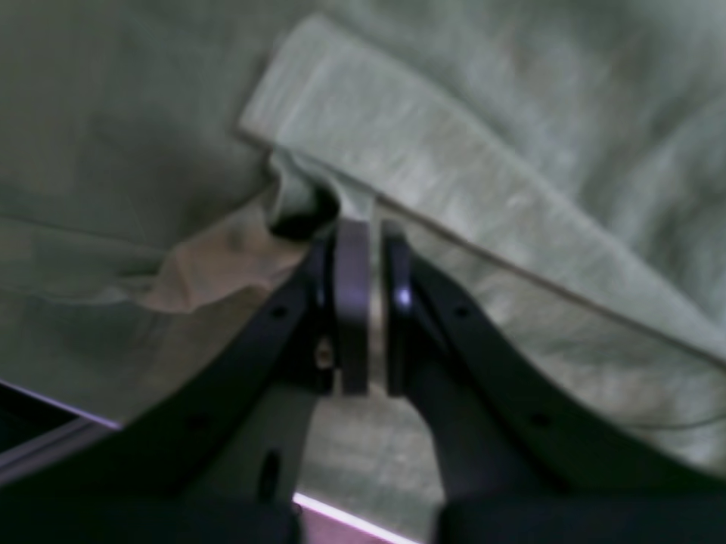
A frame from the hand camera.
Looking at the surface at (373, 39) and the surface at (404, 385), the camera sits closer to the surface at (404, 385).
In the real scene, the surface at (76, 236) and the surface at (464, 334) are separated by 19.6 cm, point to point.
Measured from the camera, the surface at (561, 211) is 14.2 cm away.
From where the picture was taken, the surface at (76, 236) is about 19.6 cm away.
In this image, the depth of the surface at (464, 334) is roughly 7.6 cm.
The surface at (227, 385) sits 6.5 cm from the camera.
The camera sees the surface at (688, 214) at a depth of 13.4 cm.
